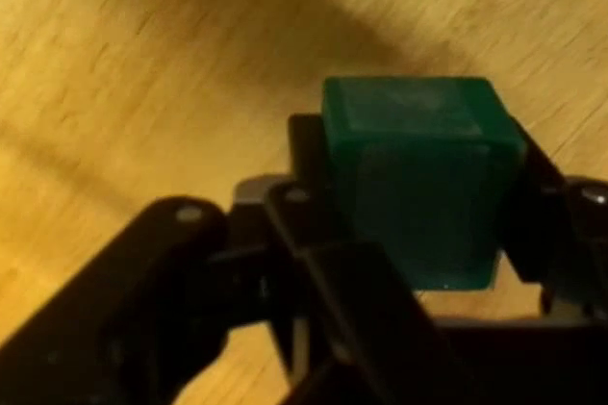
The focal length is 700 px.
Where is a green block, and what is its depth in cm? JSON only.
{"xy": [426, 144], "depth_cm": 14.6}
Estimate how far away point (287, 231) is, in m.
0.12
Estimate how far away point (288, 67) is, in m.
0.27
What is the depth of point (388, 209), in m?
0.15
